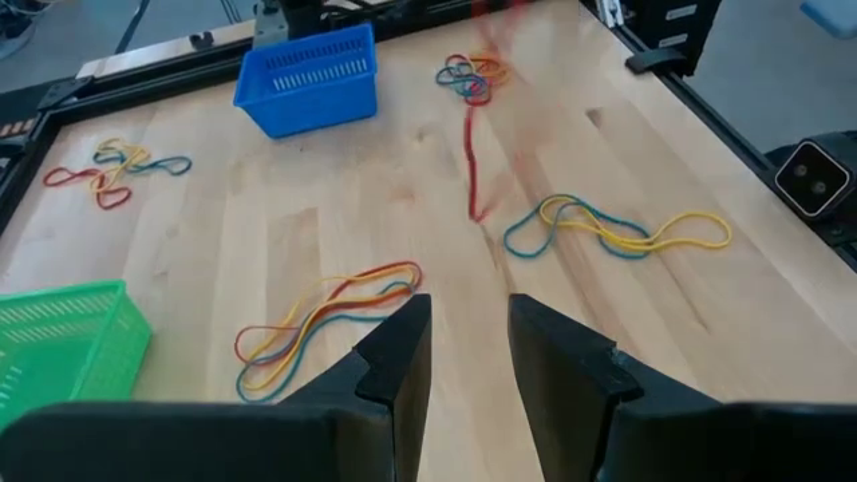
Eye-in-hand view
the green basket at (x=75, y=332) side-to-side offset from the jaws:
left by 0.303 m
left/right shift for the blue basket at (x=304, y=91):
left by 0.142 m
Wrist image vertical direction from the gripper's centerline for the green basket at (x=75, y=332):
down
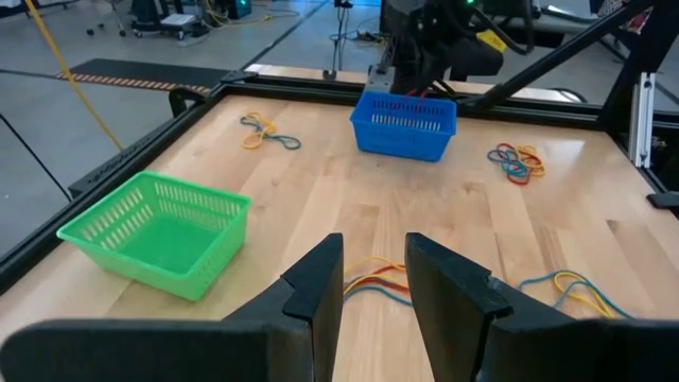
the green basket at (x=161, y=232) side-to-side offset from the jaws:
left by 0.222 m
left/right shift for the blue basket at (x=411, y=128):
right by 0.086 m
